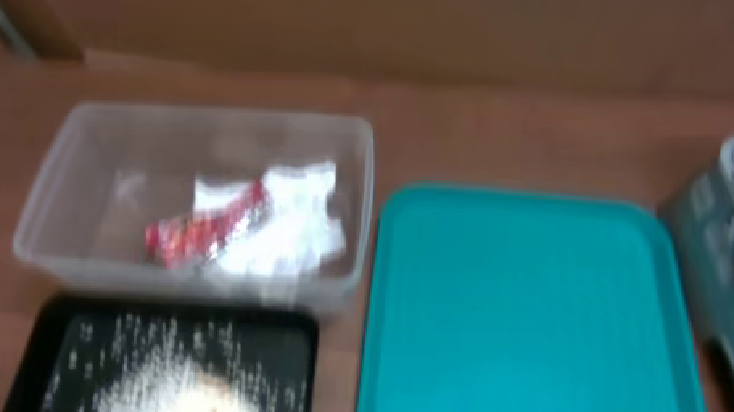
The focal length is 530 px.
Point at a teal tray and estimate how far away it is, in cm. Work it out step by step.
Position in the image: (528, 333)
Edge pixels: (362, 363), (694, 363)
Size in the image = 694 − 362 = 332 px
Physical size ≈ 30.4 cm
Depth = focal length × physical size ÷ size in the image = 530 × 30.4 ÷ 332 = 48.5 cm
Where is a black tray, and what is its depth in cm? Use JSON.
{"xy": [78, 362], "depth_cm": 50.3}
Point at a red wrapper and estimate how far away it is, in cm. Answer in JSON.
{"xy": [189, 240], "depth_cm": 53.3}
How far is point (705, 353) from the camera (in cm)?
49.1
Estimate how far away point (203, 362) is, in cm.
50.0
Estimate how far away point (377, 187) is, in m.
0.600
